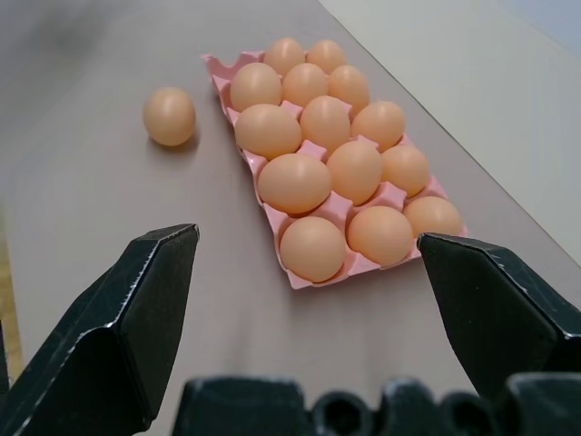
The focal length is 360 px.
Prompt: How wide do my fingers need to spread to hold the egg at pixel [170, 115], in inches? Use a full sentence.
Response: Edge to edge, the egg at pixel [170, 115] spans 1.5 in.

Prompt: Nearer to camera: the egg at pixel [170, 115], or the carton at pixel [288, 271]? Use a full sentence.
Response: Between the egg at pixel [170, 115] and the carton at pixel [288, 271], the lens is nearest to the carton.

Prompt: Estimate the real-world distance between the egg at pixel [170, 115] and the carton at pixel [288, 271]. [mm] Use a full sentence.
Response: The real-world distance between the egg at pixel [170, 115] and the carton at pixel [288, 271] is approximately 146 mm.

